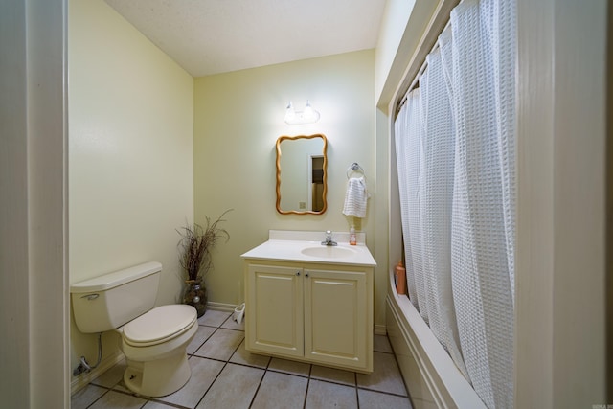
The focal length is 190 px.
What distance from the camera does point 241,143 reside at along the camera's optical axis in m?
1.82

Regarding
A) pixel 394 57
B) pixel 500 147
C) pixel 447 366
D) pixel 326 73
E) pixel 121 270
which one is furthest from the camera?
pixel 326 73

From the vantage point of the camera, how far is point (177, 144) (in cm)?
174

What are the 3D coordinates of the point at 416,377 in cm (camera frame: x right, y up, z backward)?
(56, -89, -96)

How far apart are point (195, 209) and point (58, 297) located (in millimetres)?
1783

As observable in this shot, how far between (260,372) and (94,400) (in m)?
0.89

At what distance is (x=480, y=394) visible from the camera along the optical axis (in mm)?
657

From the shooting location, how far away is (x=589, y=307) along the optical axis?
10.8 inches

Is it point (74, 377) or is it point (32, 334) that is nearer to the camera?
point (32, 334)

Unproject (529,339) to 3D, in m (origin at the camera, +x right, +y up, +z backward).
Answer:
(0.39, -0.23, -0.33)

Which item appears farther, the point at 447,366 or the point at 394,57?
the point at 394,57

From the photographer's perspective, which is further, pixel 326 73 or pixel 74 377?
pixel 326 73

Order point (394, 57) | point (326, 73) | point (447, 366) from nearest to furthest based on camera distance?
point (447, 366), point (394, 57), point (326, 73)

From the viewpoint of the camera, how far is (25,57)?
27cm

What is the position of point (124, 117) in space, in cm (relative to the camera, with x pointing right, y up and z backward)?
(-129, 62, -133)

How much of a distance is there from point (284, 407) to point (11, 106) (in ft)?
4.78

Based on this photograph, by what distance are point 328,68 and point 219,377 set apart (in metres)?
2.45

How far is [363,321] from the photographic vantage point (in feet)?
3.68

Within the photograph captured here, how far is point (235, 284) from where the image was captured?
6.07 feet

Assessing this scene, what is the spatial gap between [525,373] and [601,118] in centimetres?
43

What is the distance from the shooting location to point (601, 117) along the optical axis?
27cm

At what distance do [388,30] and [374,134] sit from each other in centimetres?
66

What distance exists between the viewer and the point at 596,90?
0.27 m
